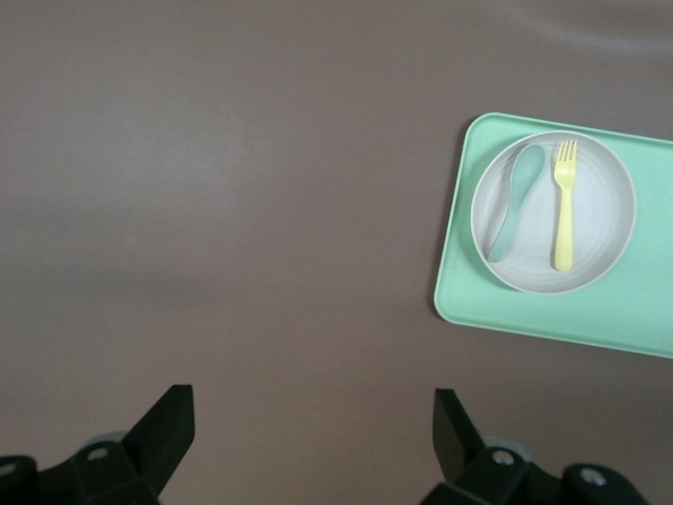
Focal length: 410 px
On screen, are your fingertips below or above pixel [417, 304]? Below.
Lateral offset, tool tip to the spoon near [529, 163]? 23.9cm right.
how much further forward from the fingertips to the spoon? About 34.1cm.
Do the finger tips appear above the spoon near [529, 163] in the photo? No.
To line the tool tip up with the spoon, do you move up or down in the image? Up.
